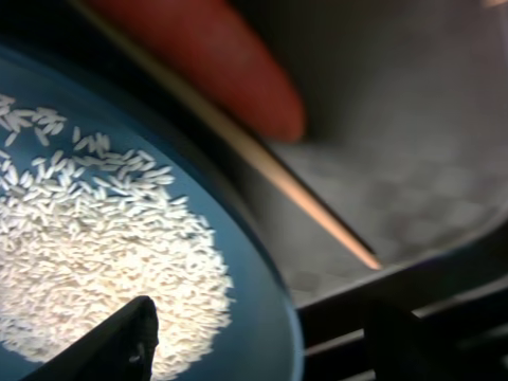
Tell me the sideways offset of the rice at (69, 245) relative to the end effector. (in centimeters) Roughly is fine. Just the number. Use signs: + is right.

-7

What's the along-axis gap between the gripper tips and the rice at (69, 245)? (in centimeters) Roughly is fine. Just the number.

4

